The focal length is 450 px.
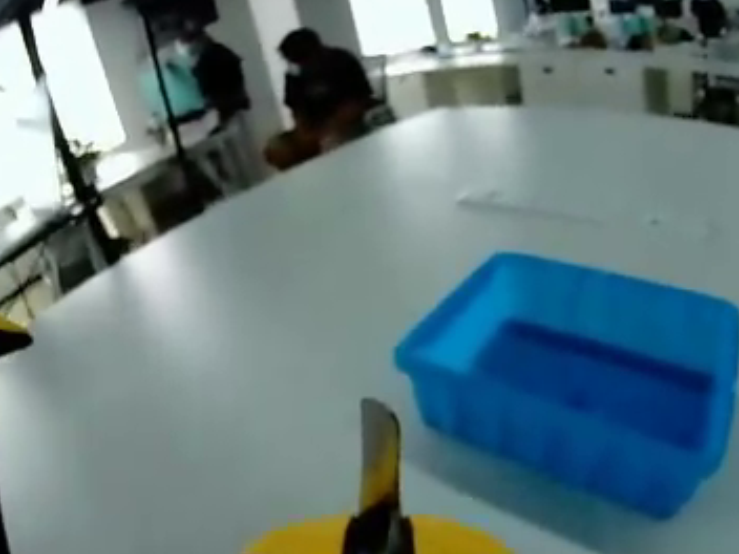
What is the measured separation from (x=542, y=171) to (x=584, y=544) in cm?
51.2

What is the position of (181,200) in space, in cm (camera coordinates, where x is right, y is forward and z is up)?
(-110.7, 243.2, 45.7)

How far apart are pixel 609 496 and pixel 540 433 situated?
0.169 feet

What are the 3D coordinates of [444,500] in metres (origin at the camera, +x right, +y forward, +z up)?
(0.038, 0.204, -0.114)

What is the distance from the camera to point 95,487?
0.249 m

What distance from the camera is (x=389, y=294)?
384mm

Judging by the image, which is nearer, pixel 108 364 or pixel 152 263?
pixel 108 364

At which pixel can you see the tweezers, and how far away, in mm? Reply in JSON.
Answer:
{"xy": [376, 483], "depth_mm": 91}

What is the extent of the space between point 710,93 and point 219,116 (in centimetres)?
414.4

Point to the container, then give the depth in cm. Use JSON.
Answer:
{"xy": [582, 376], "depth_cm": 24.9}

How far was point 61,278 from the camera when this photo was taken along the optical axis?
72.33 inches

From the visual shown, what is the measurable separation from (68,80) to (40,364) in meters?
3.951

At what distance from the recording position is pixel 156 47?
5.225ft

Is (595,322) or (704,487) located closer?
(704,487)

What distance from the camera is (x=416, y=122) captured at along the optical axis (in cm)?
102.4

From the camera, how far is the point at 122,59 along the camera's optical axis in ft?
10.974

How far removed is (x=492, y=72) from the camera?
307.4 centimetres

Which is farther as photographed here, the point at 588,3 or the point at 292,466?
the point at 588,3

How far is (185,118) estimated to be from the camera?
1673 mm
